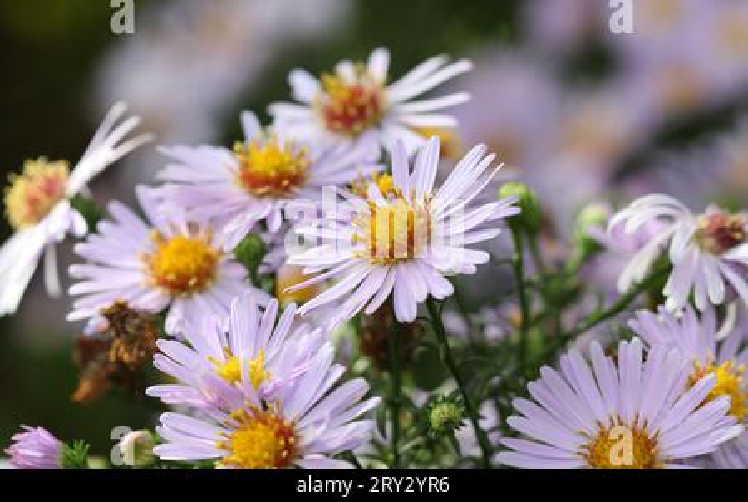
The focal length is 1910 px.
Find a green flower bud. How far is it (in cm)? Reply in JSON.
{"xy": [524, 205], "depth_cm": 28.2}
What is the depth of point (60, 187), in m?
0.293
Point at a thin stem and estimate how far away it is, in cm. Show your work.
Position in the image: (457, 379)
Edge pixels: (428, 300), (489, 466)
Size in pixels = sqrt((489 - 428)^2 + (466 - 300)^2) = 177 px
Actual size: about 2.3 cm
Distance = focal length * actual size / size in pixels = 1910 * 2.3 / 177 = 24.8 cm
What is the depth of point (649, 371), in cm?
24.2
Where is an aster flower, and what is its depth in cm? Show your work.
Position in the image: (617, 413)
Edge pixels: (507, 421), (728, 404)
Size in pixels = sqrt((728 - 507)^2 + (421 - 404)^2) = 222 px
Actual size: about 2.8 cm
Distance = focal length * actual size / size in pixels = 1910 * 2.8 / 222 = 24.1 cm
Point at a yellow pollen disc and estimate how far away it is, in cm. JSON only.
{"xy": [258, 441], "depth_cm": 23.9}
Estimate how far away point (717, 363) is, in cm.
26.1
